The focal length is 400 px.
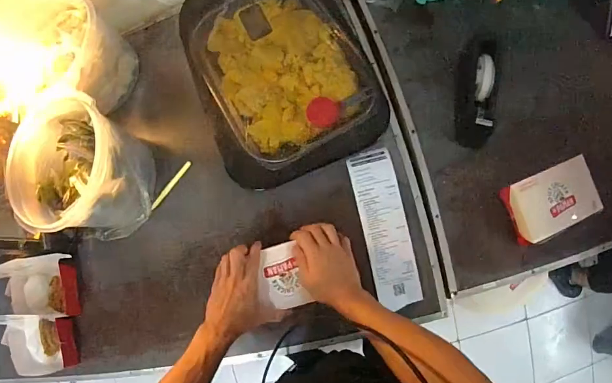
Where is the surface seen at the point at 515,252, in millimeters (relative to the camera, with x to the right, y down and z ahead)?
(390, 104, 667)

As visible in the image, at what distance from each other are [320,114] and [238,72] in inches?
7.42

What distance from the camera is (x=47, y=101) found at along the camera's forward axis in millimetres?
659

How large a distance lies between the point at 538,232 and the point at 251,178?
0.533 metres

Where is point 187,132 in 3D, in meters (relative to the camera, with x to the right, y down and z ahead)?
(-0.241, -0.124, 0.795)

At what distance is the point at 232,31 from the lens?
77.4 centimetres

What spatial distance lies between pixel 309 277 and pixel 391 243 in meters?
0.170

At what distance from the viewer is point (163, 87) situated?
813 millimetres

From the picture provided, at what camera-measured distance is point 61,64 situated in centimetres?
65.3

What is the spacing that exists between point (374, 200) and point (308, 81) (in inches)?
9.70

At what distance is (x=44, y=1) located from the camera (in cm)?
62.0

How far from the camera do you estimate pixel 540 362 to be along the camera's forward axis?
1290 millimetres

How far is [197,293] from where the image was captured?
74.3cm

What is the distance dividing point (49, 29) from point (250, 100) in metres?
0.444

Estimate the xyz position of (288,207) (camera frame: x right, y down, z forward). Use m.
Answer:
(-0.033, 0.031, 0.757)

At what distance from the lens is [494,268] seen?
669 mm

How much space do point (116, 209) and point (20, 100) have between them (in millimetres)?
317

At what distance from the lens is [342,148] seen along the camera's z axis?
2.383 feet
